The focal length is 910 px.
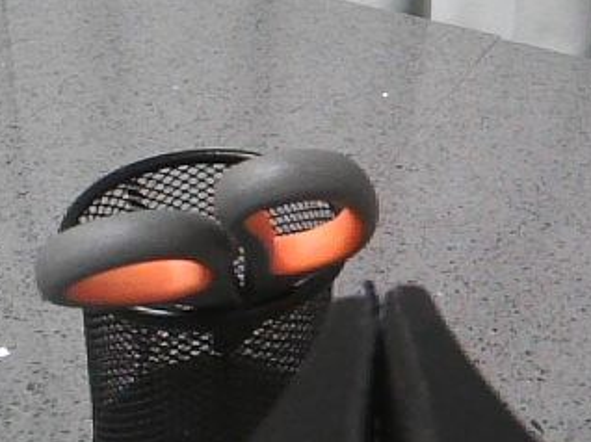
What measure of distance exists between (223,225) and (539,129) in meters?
0.399

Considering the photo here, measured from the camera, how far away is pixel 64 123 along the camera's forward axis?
543 mm

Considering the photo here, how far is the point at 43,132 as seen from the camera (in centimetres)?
53.3

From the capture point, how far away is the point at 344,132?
0.545m

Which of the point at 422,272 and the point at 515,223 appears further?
the point at 515,223

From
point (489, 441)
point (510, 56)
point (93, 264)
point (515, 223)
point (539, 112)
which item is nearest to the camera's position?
point (489, 441)

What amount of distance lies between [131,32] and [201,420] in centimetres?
41.6

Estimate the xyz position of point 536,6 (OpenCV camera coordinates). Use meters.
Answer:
(0.181, -0.160, 0.659)

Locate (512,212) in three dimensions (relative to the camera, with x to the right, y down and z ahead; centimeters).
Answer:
(11.5, -0.4, 47.7)

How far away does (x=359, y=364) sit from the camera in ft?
0.308

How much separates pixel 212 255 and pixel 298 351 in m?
0.089

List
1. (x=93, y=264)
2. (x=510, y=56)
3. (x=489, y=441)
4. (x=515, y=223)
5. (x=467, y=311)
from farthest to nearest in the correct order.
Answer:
(x=510, y=56) → (x=515, y=223) → (x=467, y=311) → (x=93, y=264) → (x=489, y=441)

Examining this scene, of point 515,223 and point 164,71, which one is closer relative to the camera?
point 515,223

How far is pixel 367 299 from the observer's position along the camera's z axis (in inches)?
4.39

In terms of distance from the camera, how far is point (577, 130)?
1.823 feet

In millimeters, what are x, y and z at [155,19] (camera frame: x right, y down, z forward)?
(-104, -150, 677)

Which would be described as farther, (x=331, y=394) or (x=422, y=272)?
(x=422, y=272)

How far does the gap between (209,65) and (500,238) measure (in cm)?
25.6

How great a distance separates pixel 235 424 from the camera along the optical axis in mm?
305

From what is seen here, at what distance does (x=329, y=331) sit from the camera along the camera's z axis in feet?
0.335

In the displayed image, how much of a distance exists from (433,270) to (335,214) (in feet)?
0.723

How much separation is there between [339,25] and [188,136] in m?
0.202

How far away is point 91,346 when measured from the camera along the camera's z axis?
0.298 metres
